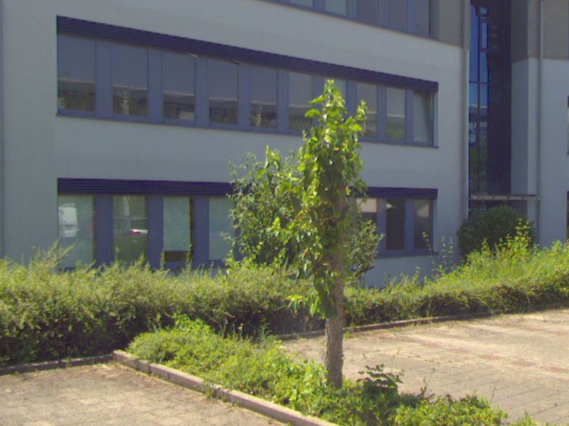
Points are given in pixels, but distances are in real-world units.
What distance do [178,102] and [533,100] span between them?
1358cm

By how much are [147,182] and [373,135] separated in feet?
30.5

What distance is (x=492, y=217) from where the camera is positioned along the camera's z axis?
69.0ft

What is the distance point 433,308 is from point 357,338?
251 cm

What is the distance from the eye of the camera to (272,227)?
5.38 meters

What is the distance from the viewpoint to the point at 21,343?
22.1 feet

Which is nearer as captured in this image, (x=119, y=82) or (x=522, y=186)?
(x=119, y=82)

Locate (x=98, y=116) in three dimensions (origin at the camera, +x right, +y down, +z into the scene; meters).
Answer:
(-3.94, -1.96, 15.54)

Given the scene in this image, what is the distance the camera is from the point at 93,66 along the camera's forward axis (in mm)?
15748

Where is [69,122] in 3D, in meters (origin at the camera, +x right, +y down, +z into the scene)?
(-4.43, -1.80, 15.16)

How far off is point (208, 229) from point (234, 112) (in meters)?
2.91

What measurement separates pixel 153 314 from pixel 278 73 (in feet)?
39.9

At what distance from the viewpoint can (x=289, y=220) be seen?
18.3 ft

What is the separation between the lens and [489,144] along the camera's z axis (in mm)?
26267

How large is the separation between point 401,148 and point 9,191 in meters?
11.5

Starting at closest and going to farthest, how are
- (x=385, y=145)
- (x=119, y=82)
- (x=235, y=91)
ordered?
1. (x=119, y=82)
2. (x=235, y=91)
3. (x=385, y=145)

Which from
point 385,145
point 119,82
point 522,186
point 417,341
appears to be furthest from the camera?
point 522,186

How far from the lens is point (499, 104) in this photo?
26.3 metres

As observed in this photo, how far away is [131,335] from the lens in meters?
7.45

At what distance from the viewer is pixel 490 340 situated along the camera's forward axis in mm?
8995

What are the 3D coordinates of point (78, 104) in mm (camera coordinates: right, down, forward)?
(-4355, -2224, 15548)

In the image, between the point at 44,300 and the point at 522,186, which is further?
the point at 522,186

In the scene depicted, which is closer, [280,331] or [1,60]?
[280,331]
